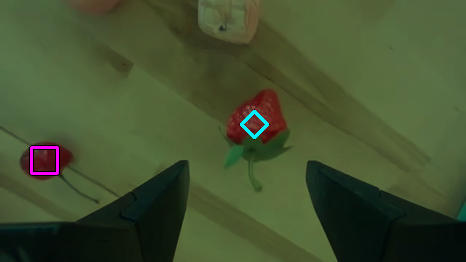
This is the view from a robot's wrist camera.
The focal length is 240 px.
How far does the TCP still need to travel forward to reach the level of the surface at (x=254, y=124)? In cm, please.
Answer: approximately 1.1 cm
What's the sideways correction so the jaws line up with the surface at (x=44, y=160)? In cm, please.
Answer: left 11.9 cm
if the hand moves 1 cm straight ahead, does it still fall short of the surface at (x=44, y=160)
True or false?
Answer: true
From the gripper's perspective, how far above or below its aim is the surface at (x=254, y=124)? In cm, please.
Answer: up 1.8 cm
